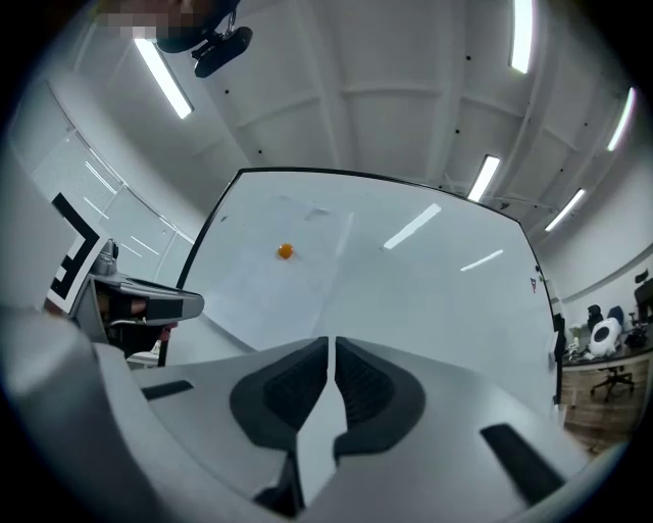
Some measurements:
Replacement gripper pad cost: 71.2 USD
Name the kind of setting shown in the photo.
An indoor workspace or lab
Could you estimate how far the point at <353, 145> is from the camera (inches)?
Around 89.6 in
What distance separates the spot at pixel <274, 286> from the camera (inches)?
Around 10.4 in
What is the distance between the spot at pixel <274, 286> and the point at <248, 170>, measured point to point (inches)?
Around 17.0 in
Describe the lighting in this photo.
Bright overhead strip lights
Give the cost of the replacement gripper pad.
The replacement gripper pad costs 71.2 USD.
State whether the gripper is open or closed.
The gripper looks nearly closed, with a narrow gap between its fingers.
